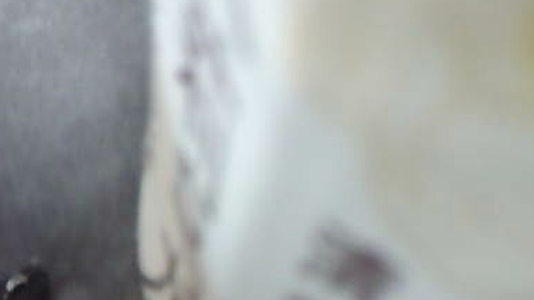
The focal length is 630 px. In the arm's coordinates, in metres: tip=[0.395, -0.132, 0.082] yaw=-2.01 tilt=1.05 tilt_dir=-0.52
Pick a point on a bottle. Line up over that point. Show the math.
Bottle: at (432, 219)
Where the gripper would land: (291, 278)
Offset right in the picture ≈ 0.022 m
Offset up in the picture ≈ 0.001 m
Picture right, in the arm's axes = (cos(yaw), sin(yaw)) = (cos(-2.01), sin(-2.01)) = (-0.425, -0.905)
Picture up, in the arm's axes = (-sin(yaw), cos(yaw)) = (0.905, -0.425)
Move = offset right · picture right + offset up · picture up = 0.022 · (-0.425, -0.905) + 0.001 · (0.905, -0.425) = (-0.008, -0.020) m
New position = tip + move = (0.395, -0.132) + (-0.008, -0.020) = (0.387, -0.152) m
Length of the move = √((-0.008)² + (-0.020)²) = 0.022 m
Lined up before the move (within 0.02 m)? 0.022 ≥ 0.02, so no
